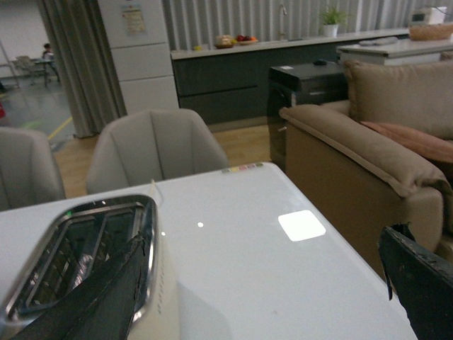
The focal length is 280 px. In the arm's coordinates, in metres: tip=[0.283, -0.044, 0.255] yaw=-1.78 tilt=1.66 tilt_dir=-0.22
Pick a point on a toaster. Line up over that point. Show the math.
Toaster: at (92, 263)
Going straight down, the gripper lands: below the image
Gap right in the image ≈ -0.179 m
Gap up in the image ≈ 0.164 m
Image right, in the arm's axes = (cos(yaw), sin(yaw)) = (cos(-1.78), sin(-1.78)) = (-0.208, -0.978)
Image up, in the arm's axes = (-sin(yaw), cos(yaw)) = (0.978, -0.208)
Move = gap right × image right + gap up × image up = -0.179 × (-0.208, -0.978) + 0.164 × (0.978, -0.208) = (0.198, 0.141) m
Goal = tip + move = (0.283, -0.044) + (0.198, 0.141) = (0.481, 0.097) m
Distance to move = √(0.198² + 0.141²) = 0.243 m
Lined up before the move (within 0.02 m)? 0.243 ≥ 0.02, so no
